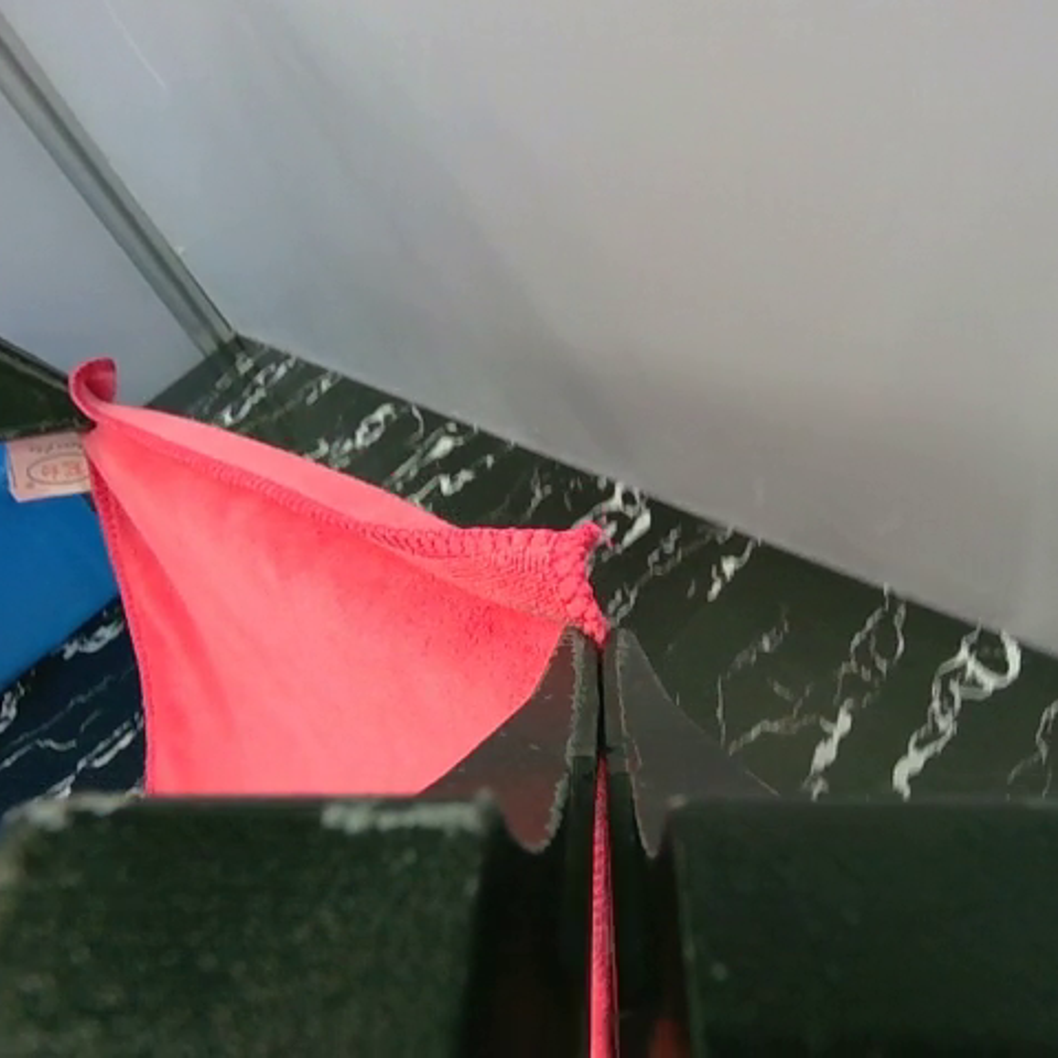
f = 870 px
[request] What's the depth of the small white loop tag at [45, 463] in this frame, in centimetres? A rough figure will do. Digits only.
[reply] 33
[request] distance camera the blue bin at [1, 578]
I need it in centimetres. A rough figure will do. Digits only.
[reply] 52
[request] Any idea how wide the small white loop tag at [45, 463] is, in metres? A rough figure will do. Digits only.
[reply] 0.03
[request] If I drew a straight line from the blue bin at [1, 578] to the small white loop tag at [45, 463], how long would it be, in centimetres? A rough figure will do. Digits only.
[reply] 24
